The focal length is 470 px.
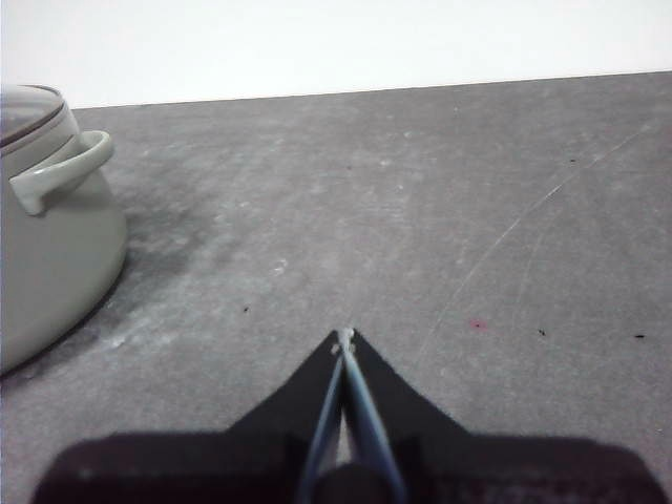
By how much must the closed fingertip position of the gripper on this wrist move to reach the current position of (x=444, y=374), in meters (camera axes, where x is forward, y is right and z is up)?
(0.134, 0.057, -0.044)

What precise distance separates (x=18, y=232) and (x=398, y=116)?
476mm

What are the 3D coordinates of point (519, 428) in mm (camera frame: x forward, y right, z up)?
(235, 86, -88)

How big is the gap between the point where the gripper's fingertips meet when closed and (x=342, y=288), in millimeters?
211

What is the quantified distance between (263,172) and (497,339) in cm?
34.0

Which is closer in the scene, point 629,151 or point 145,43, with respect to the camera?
point 629,151

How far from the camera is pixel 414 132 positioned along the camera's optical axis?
0.580 meters

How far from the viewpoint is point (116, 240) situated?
35.6cm

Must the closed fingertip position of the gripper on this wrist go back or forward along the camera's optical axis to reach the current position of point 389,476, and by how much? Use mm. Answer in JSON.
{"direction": "back", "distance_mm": 59}

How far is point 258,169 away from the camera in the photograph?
0.544 meters

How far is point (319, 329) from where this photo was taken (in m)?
0.312

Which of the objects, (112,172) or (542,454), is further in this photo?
(112,172)

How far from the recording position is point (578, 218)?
0.380m

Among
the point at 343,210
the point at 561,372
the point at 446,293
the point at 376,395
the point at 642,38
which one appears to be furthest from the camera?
the point at 642,38

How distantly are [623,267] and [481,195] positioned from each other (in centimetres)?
13.8

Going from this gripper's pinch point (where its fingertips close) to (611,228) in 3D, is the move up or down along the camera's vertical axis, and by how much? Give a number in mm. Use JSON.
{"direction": "up", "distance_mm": 43}

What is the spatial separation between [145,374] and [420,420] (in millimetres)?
259

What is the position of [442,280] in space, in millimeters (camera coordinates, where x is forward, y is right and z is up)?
(337, 70, -22)

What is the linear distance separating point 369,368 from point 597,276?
27.2 cm

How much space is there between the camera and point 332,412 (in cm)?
10.2

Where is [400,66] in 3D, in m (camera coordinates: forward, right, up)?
(0.731, 0.086, 0.284)

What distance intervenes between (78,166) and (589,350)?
12.26 inches

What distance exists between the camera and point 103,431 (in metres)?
0.265

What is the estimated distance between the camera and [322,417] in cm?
8.7

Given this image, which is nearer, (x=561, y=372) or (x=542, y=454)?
(x=542, y=454)

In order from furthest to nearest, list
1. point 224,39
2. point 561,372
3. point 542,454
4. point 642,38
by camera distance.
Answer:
1. point 224,39
2. point 642,38
3. point 561,372
4. point 542,454

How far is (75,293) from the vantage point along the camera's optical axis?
31.3 centimetres
